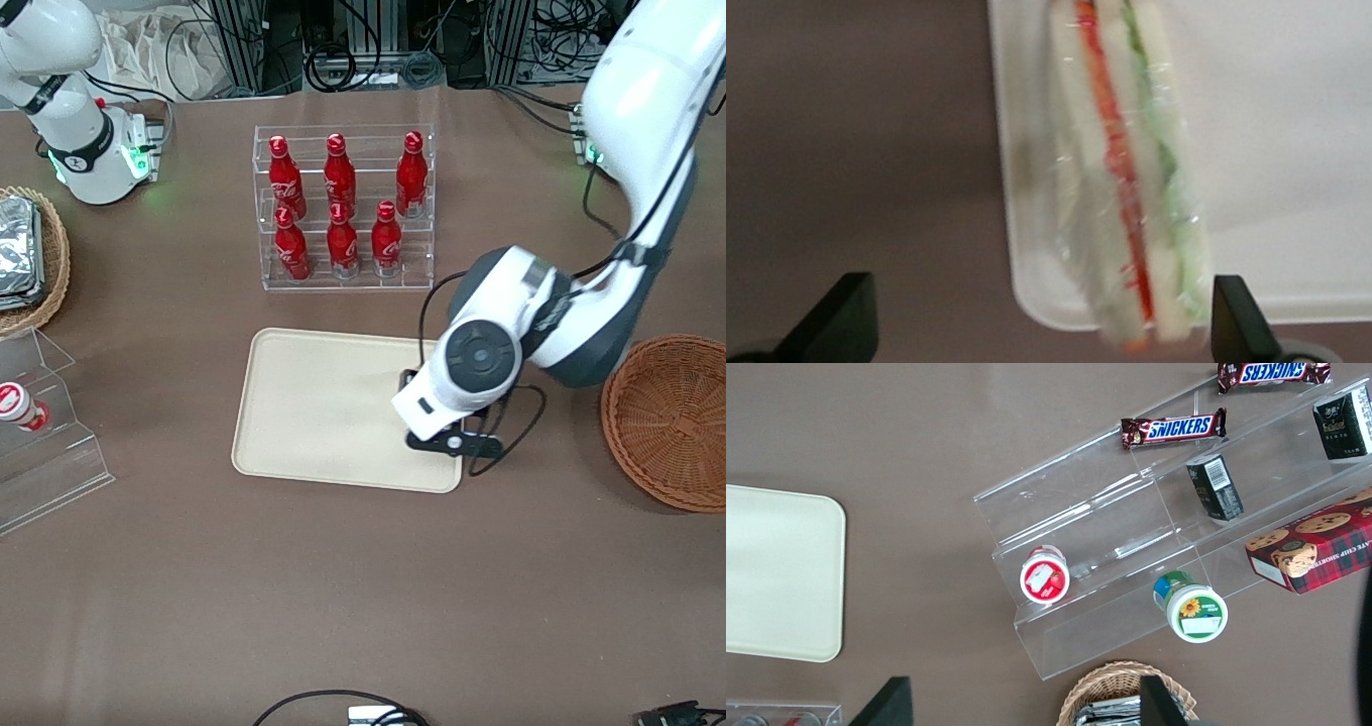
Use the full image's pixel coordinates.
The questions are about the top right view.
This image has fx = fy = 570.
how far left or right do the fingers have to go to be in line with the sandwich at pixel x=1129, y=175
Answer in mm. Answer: Right: 28 mm.
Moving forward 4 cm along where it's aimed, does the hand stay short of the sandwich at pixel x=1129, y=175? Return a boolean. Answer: True
